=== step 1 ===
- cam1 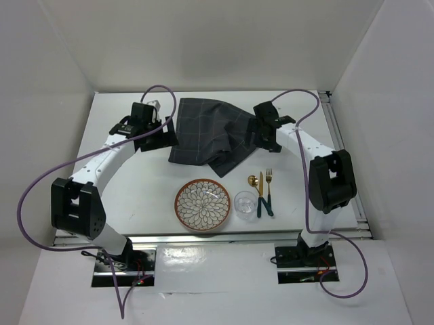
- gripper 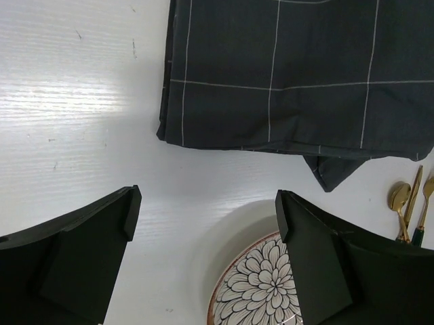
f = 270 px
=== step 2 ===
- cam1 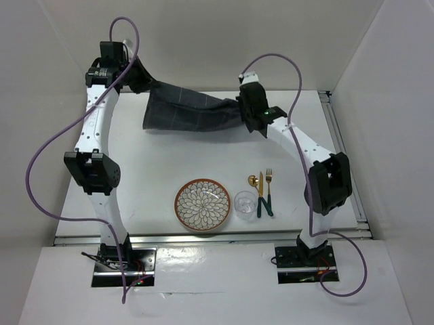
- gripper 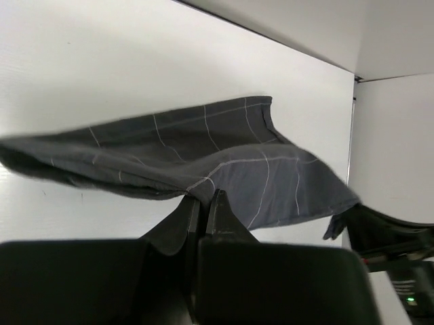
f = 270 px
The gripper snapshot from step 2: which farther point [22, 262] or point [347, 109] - point [347, 109]
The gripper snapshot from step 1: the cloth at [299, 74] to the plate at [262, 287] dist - 27 centimeters
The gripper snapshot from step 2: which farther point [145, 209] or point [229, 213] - point [145, 209]
